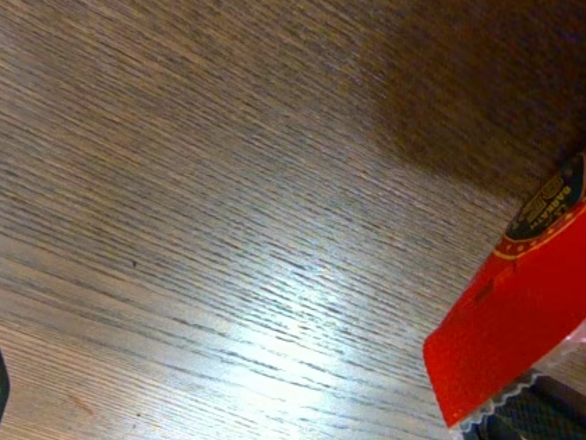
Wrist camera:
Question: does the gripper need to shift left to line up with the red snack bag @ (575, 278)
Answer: no

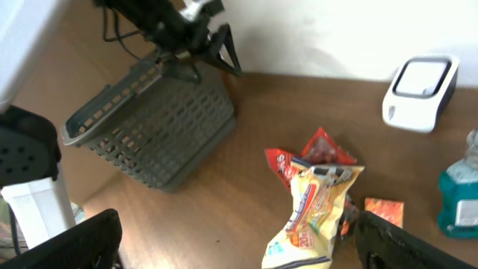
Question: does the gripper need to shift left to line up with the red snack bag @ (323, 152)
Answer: no

